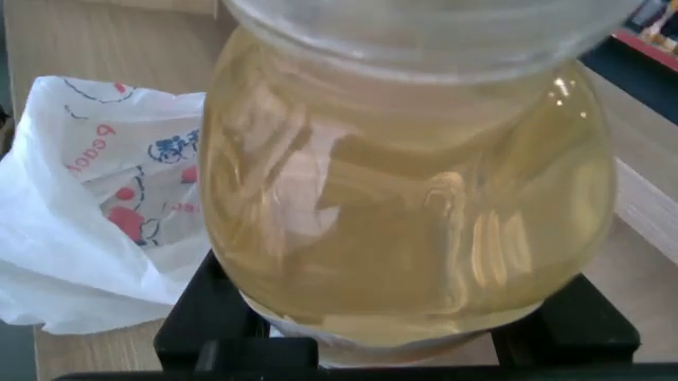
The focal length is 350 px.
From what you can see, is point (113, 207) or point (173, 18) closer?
point (113, 207)

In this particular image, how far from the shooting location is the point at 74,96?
327 mm

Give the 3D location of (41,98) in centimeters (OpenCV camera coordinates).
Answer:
(-26.5, -7.9, 30.3)

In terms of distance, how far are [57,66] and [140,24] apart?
19.4 centimetres

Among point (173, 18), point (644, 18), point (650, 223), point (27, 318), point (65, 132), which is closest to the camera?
point (650, 223)

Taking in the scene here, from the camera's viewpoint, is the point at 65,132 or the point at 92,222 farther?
the point at 65,132

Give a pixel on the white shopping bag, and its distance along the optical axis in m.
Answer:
(95, 212), 0.278 m

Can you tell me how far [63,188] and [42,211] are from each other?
0.02 metres

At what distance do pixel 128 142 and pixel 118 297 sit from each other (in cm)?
17.4

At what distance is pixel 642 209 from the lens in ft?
0.69

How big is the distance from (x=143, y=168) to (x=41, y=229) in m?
0.14

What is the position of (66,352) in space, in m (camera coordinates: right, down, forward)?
(-0.216, 0.131, 0.269)

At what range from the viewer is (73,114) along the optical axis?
33.4cm

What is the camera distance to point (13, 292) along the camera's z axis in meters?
0.26

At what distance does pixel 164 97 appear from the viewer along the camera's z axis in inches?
14.81

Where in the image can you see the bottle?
(403, 180)

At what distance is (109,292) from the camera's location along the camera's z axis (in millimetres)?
284

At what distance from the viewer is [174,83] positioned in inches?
21.44

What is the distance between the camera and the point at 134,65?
1.780 feet
